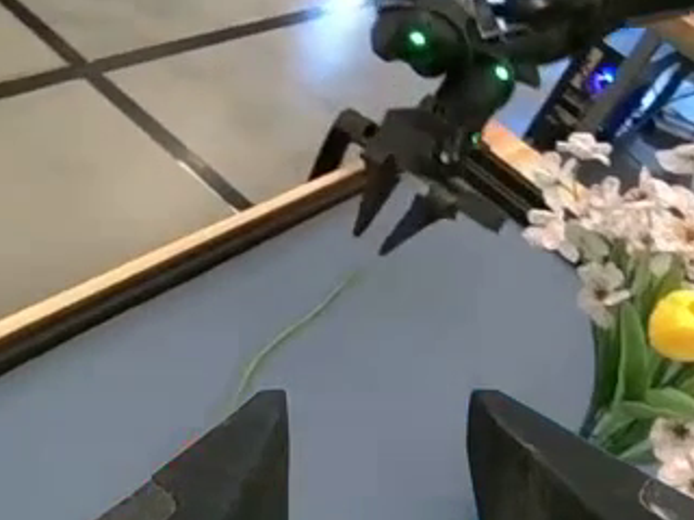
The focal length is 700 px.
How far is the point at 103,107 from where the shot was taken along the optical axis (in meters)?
2.081

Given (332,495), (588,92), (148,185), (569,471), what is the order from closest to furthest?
1. (569,471)
2. (332,495)
3. (148,185)
4. (588,92)

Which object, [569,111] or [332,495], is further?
[569,111]

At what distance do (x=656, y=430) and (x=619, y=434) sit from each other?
73 millimetres

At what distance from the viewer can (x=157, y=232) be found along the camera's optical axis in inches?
70.82

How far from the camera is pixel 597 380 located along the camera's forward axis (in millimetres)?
453

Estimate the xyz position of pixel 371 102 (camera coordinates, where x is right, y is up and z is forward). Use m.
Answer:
(0.088, 0.574, 2.636)

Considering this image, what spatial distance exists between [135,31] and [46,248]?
109.2 centimetres

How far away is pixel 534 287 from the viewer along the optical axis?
32.92 inches

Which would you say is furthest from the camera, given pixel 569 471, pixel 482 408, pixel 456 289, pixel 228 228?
pixel 456 289

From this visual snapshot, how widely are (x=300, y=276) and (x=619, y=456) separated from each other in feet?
1.154

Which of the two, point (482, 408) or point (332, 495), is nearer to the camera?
point (482, 408)

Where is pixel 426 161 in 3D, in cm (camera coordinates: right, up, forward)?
(6.8, 8.5, 62.2)

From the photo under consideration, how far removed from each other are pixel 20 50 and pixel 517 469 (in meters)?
2.377

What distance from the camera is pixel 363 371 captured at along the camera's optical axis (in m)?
0.649

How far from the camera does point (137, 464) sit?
0.504 m

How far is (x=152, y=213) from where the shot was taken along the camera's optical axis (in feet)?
6.032

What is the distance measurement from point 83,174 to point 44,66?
495 mm

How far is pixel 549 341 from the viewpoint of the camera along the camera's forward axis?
77.8 centimetres

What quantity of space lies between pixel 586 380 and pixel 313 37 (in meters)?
2.345

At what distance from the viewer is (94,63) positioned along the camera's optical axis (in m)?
2.210

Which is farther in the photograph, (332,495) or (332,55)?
(332,55)

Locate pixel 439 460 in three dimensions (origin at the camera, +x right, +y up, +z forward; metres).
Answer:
(0.080, -0.176, 0.608)
